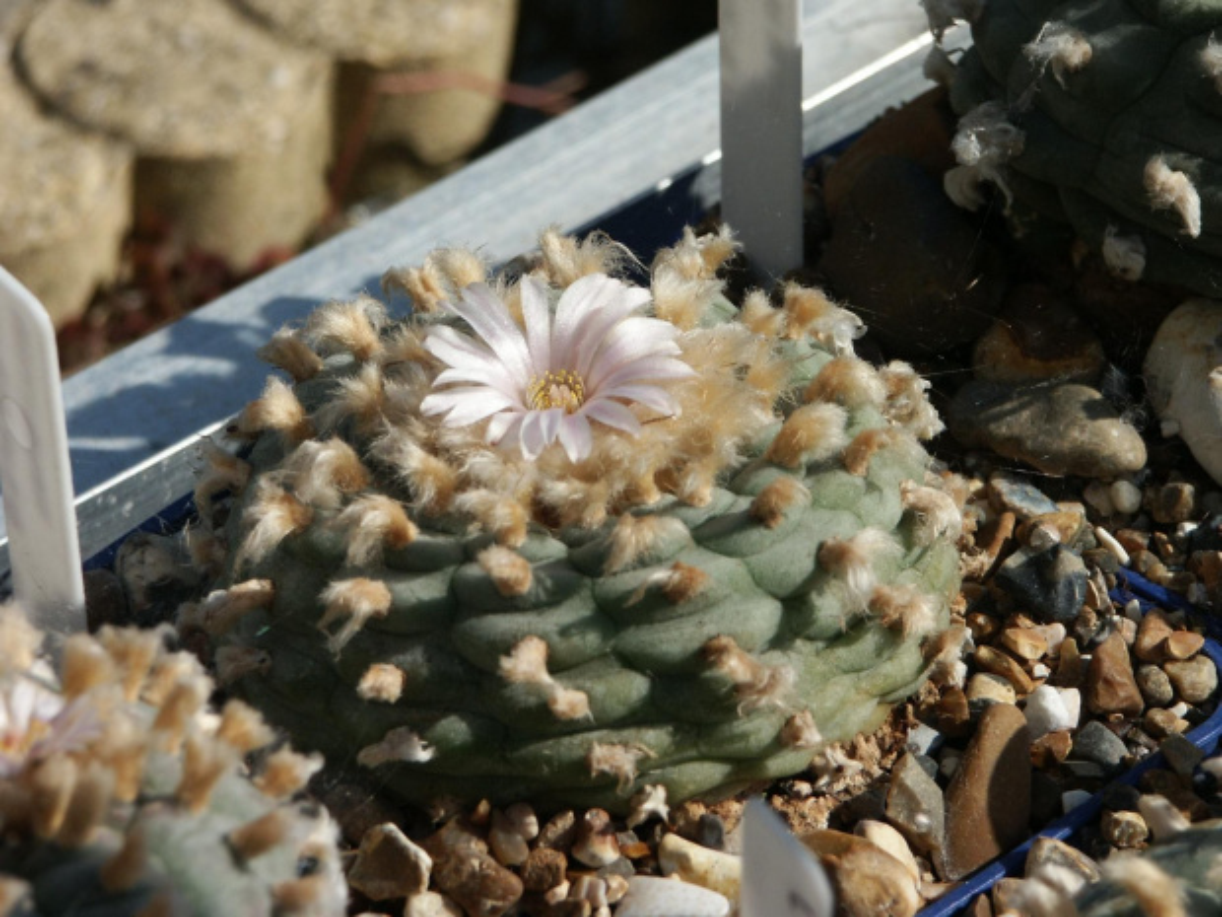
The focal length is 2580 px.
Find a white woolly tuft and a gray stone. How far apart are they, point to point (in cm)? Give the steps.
White woolly tuft: at (271, 521), depth ≈ 28.9 cm
Gray stone: at (1047, 428), depth ≈ 34.2 cm
Gap in the image plane ≈ 9.6 cm
Depth gap = 34.2 - 28.9 = 5.3 cm
Straight-line distance = √(gap in the image plane² + depth gap²) = √(9.6² + 5.3²) = 11.0 cm
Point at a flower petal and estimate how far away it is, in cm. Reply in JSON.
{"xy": [537, 324], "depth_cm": 30.7}
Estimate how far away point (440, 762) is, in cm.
28.8
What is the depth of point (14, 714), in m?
0.250
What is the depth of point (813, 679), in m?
0.291
